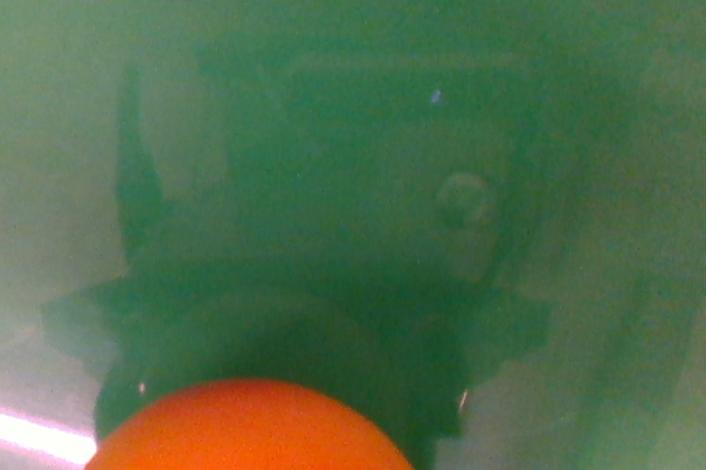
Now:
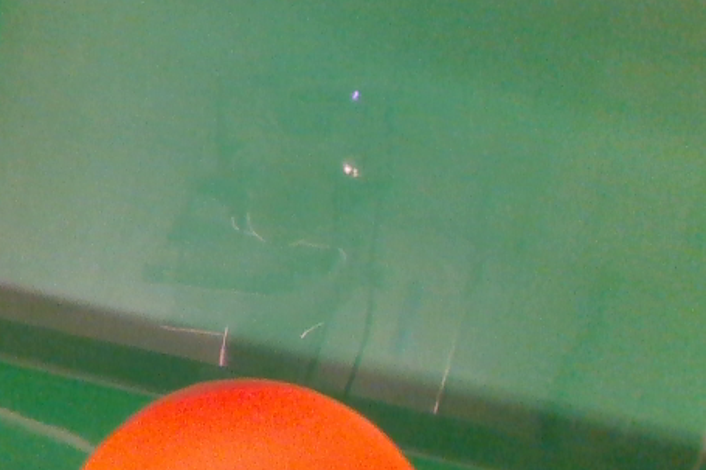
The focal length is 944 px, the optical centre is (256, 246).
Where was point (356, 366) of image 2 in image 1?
out of view
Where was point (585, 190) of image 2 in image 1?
out of view
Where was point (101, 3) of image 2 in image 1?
out of view
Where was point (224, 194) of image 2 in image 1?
[154, 270]
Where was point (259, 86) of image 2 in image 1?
[237, 12]
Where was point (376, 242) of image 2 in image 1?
[511, 384]
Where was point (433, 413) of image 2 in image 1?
out of view
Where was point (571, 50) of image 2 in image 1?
out of view
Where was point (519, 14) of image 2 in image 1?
out of view
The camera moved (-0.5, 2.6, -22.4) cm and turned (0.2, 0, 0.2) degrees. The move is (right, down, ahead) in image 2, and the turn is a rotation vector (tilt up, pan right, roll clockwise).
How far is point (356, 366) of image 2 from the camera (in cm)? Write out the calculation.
Same point in image 1: out of view, so can't triangulate
Depth ≈ 40.1 cm
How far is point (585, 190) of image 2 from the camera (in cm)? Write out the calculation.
Same point in image 1: out of view, so can't triangulate
Depth ≈ 38.4 cm
